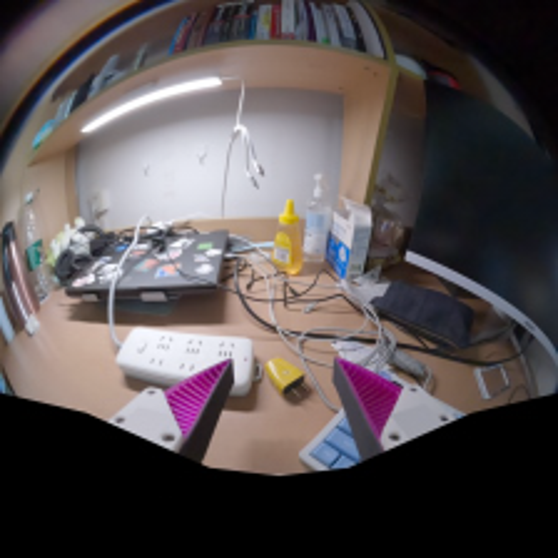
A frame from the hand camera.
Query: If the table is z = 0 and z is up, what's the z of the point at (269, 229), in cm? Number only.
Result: 4.4
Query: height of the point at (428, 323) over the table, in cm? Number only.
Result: 2.9
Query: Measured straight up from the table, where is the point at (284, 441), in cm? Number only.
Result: 0.0
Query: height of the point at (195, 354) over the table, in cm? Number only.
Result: 2.9
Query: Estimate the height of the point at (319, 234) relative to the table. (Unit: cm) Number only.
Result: 6.8
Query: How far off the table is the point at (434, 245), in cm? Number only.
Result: 13.7
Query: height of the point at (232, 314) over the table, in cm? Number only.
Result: 0.0
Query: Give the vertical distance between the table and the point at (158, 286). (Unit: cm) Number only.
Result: 5.8
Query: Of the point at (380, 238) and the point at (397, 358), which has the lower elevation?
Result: point at (397, 358)
